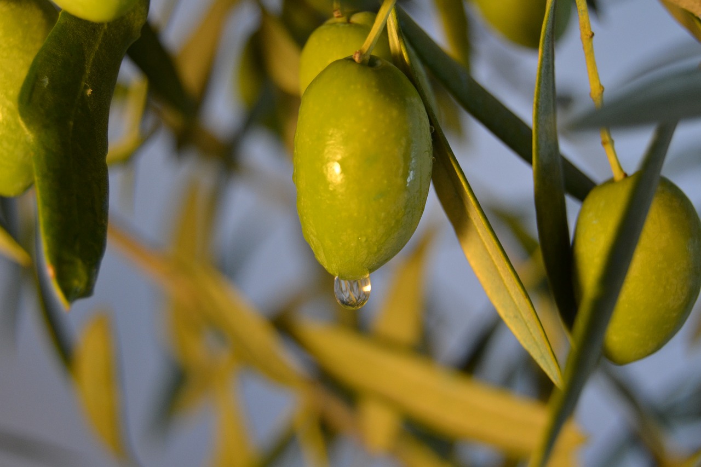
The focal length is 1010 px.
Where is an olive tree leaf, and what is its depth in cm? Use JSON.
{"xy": [483, 242], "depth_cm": 11.8}
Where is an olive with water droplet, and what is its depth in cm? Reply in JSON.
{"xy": [361, 165], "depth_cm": 11.2}
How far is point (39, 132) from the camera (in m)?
0.108
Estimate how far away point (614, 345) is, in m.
0.128
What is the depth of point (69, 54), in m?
0.113
